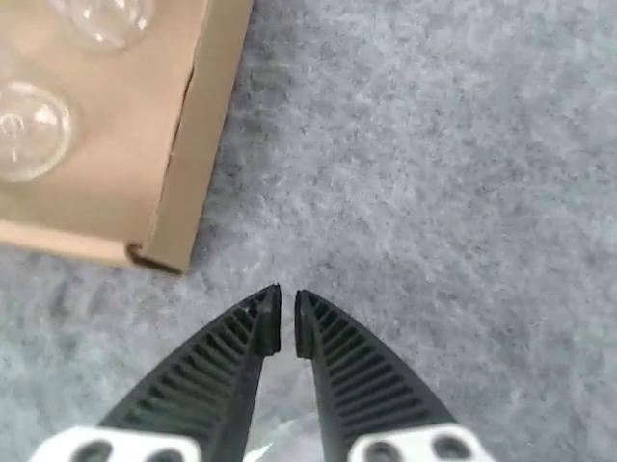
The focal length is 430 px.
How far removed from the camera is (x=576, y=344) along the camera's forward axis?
154mm

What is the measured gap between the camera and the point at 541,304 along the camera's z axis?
15.6 centimetres

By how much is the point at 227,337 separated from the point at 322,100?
3.93 inches

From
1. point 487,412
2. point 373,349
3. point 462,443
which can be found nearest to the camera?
point 462,443

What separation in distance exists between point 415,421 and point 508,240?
97 millimetres

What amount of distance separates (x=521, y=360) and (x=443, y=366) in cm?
2.7

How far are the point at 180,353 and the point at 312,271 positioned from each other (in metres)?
0.065

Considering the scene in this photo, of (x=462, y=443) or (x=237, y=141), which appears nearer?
(x=462, y=443)

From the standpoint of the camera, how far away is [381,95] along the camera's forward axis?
16.9 cm

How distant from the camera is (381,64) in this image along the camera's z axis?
17.1 cm

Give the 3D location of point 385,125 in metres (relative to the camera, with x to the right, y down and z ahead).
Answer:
(0.026, -0.041, 0.167)

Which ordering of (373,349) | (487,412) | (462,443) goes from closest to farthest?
(462,443) < (373,349) < (487,412)

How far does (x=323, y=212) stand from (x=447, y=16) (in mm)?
94

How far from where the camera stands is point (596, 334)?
0.155m

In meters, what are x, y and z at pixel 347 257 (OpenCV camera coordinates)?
(0.011, 0.009, 0.159)

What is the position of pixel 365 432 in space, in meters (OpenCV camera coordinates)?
(0.009, 0.038, 0.082)

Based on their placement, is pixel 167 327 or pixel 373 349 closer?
pixel 373 349

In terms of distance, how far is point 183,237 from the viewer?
0.141m

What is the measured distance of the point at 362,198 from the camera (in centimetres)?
16.2

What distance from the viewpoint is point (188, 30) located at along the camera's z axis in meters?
0.177

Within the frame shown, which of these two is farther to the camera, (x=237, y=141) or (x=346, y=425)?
(x=237, y=141)

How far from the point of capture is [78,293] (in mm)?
156

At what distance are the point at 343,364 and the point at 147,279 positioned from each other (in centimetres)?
8.8
